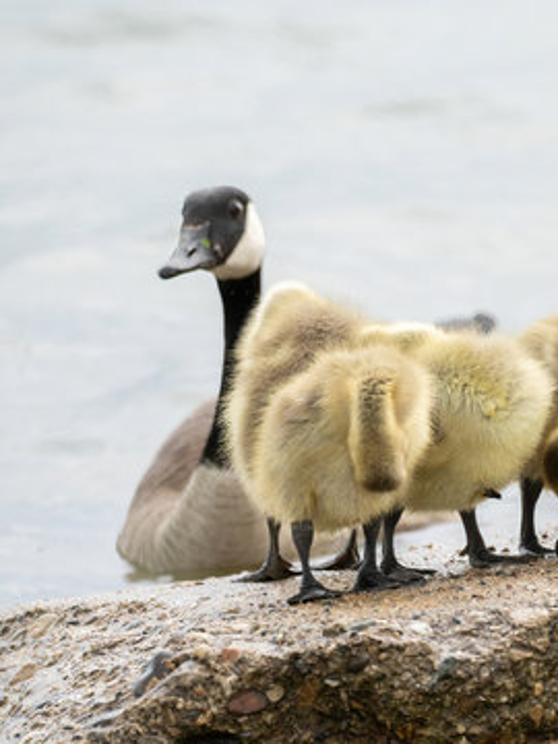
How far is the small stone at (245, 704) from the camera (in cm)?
856.2
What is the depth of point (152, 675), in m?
8.695
